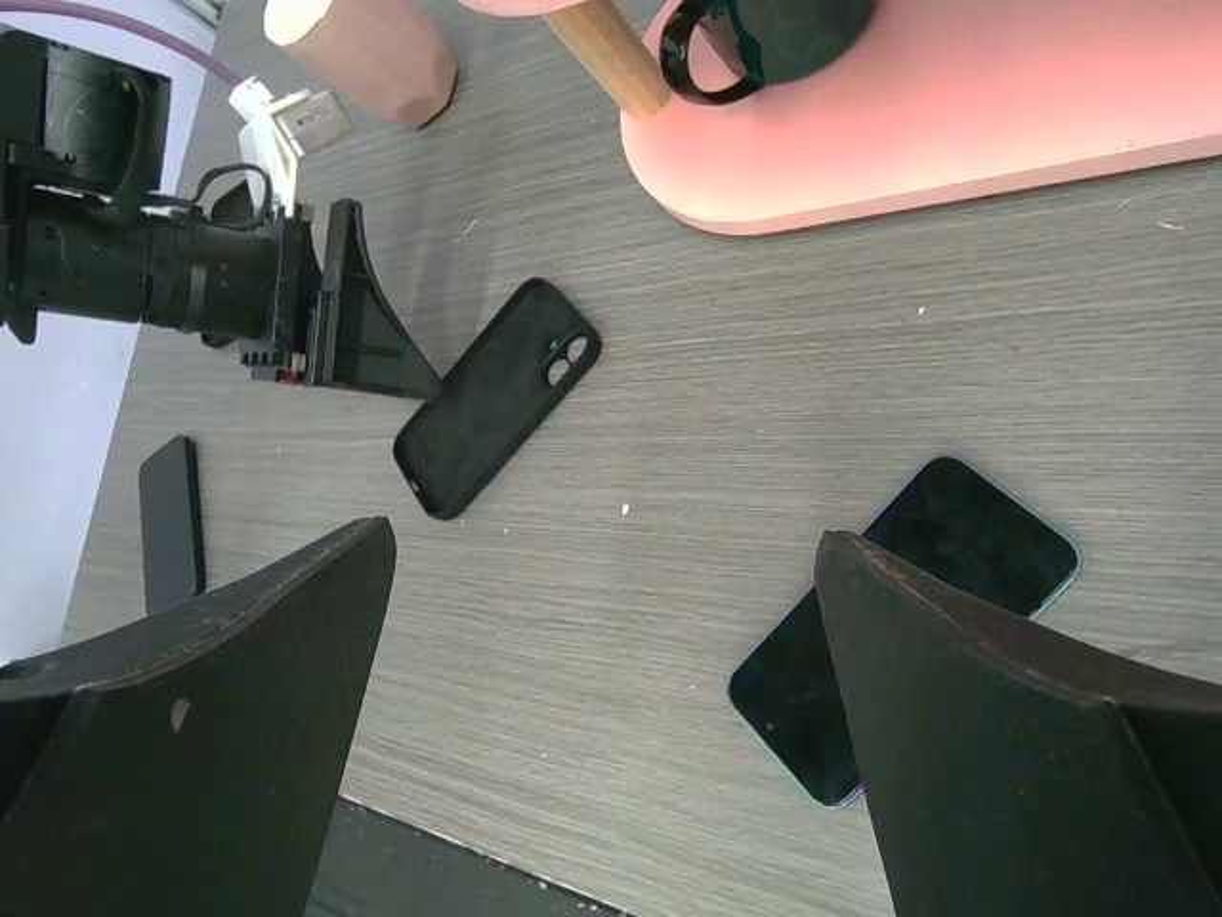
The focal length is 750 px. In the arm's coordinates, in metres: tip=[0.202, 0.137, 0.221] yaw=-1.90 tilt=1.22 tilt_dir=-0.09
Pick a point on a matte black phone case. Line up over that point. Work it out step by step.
Matte black phone case: pixel (464, 434)
Where the gripper would land: (866, 616)
Gap right in the picture ≈ -0.233 m
Gap up in the picture ≈ 0.116 m
Picture right, in the arm's axes = (cos(yaw), sin(yaw)) = (cos(-1.90), sin(-1.90)) = (-0.323, -0.946)
Picture up, in the arm's axes = (-sin(yaw), cos(yaw)) = (0.946, -0.323)
Move = gap right × picture right + gap up × picture up = -0.233 × (-0.323, -0.946) + 0.116 × (0.946, -0.323) = (0.185, 0.183) m
New position = tip + move = (0.202, 0.137) + (0.185, 0.183) = (0.387, 0.320) m
Length of the move = √(0.185² + 0.183²) = 0.260 m
Lined up before the move (within 0.02 m)? 0.260 ≥ 0.02, so no
